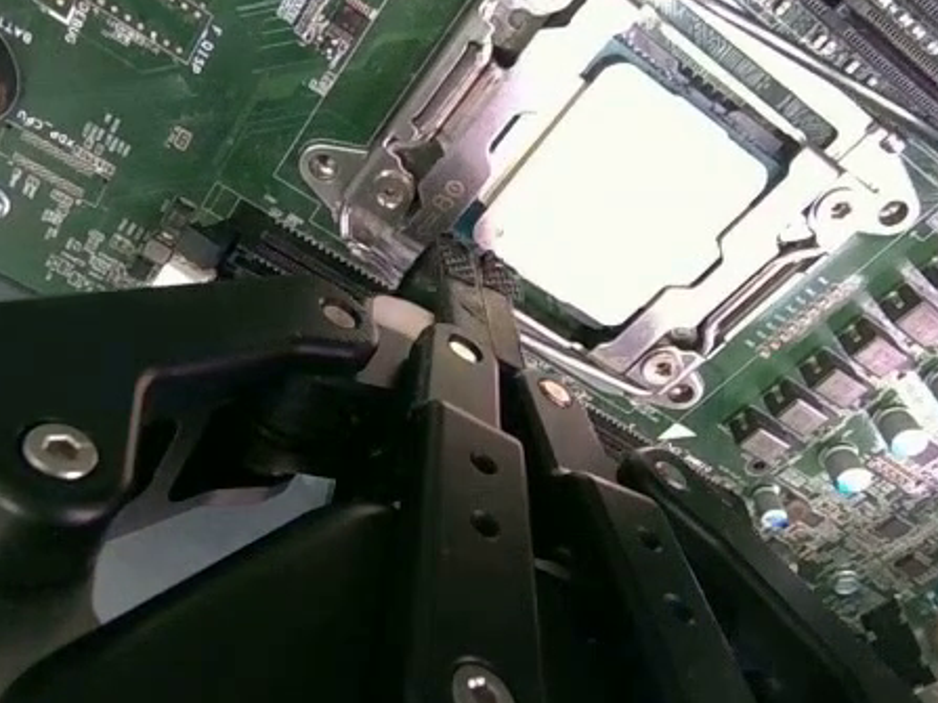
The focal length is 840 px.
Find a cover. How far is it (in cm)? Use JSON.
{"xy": [823, 187], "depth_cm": 14.9}
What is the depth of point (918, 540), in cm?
21.1
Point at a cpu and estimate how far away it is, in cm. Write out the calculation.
Position in the image: (626, 175)
Edges: (550, 295), (700, 111)
Size in the image = √((700 − 550)² + (295 − 111)²) = 237 px
True size ≈ 4.3 cm
Distance from the camera = focal length × true size / size in the image = 840 × 4.3 / 237 = 15.2 cm
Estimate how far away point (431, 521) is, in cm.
7.9
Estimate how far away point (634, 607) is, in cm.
8.1
